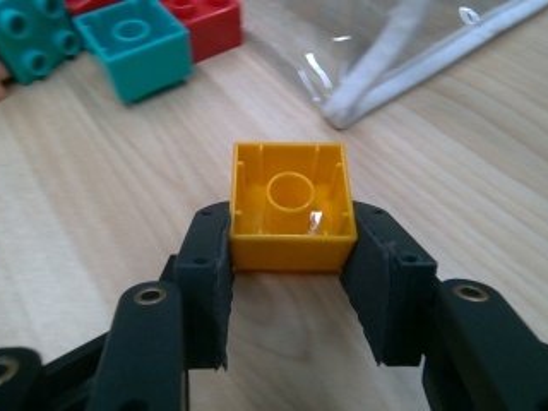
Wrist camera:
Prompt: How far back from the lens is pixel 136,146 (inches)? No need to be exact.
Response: 5

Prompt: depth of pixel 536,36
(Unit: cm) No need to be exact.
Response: 19

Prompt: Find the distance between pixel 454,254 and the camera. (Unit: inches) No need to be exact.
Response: 5

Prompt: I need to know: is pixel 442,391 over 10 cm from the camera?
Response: no

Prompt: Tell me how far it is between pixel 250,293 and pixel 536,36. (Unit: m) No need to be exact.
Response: 0.19

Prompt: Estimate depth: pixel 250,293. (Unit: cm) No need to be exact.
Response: 11

